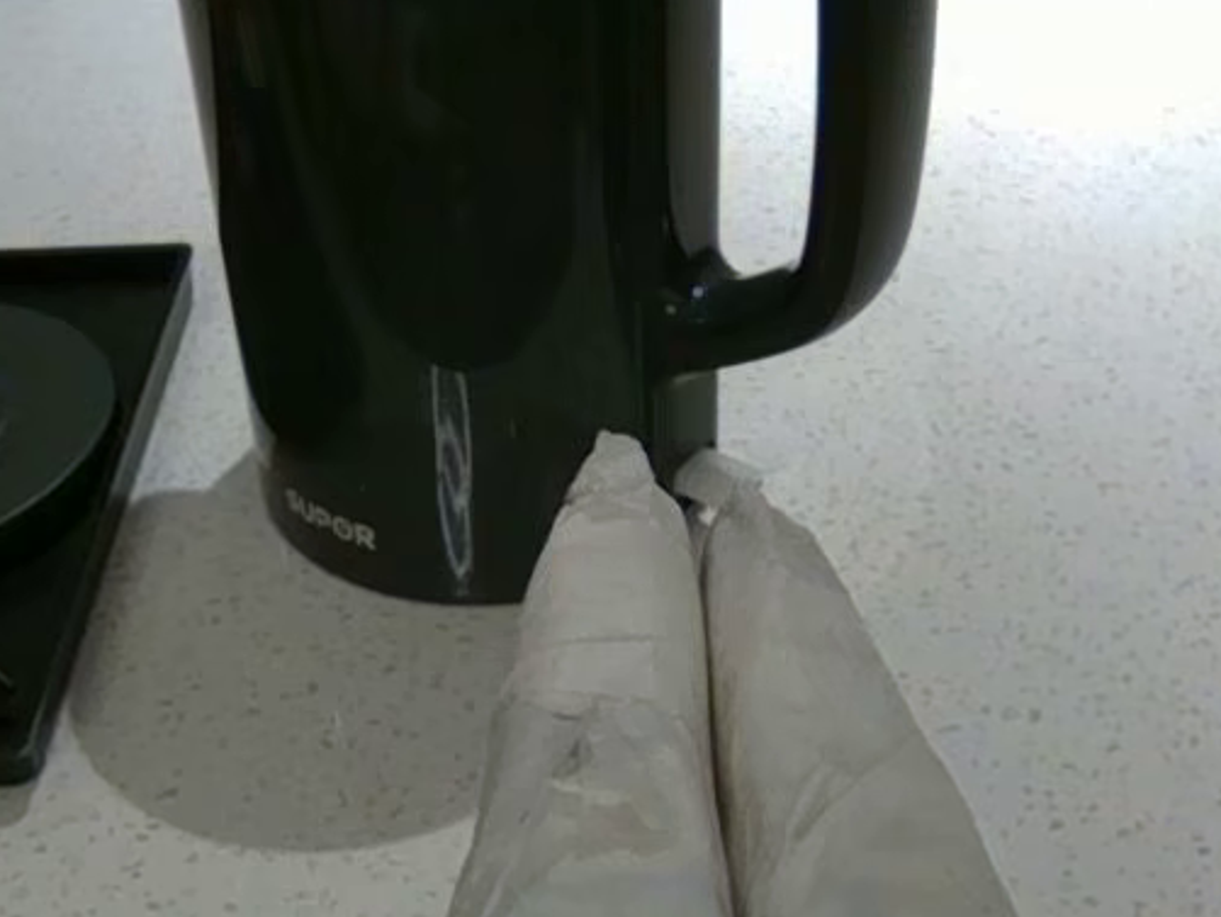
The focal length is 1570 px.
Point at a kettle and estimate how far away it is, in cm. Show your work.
Location: (453, 144)
Edges: (215, 189), (918, 189)
Span in pixels = 918 - 215 = 703 px
Physical span ≈ 16.4 cm
Depth = focal length × physical span / span in pixels = 1570 × 16.4 / 703 = 36.6 cm
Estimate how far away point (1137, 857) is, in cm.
36.4
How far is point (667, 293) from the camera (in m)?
0.377
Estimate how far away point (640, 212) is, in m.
0.362
